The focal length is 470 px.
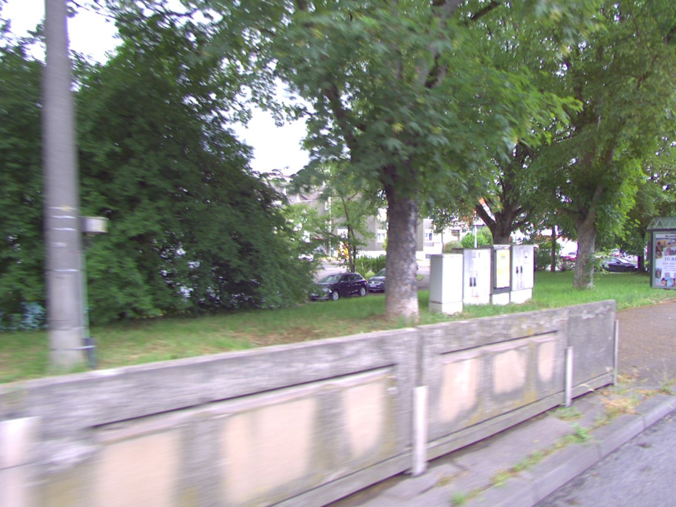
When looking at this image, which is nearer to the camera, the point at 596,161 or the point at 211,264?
the point at 211,264

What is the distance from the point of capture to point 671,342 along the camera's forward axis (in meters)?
7.42

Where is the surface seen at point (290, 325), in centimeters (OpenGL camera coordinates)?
(-76, -110, -753)

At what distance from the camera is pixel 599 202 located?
14.0m

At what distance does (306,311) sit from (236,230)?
2.06 meters

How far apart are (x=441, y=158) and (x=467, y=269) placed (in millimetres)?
4357

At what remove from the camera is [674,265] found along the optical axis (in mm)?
16941

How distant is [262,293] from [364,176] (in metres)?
4.75

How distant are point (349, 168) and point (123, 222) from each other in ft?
15.8

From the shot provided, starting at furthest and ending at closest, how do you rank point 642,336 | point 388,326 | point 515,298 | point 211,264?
point 515,298
point 211,264
point 642,336
point 388,326

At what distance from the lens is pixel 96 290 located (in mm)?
6645

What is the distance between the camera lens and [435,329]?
282 inches

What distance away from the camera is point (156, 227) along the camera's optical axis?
311 inches

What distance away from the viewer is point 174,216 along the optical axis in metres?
7.78

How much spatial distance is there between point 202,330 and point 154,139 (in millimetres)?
3218

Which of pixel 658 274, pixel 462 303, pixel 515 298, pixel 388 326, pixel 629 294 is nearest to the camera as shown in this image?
pixel 388 326

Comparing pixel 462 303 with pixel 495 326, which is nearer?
pixel 495 326

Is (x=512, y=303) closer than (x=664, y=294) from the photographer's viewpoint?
Yes

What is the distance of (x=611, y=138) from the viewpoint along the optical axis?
1288 centimetres

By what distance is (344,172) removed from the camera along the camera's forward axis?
239 inches

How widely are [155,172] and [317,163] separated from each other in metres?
3.39

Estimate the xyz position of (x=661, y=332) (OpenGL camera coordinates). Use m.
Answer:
(5.74, -1.36, -8.29)

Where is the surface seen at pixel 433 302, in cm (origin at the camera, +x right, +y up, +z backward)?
(178, -87, -874)
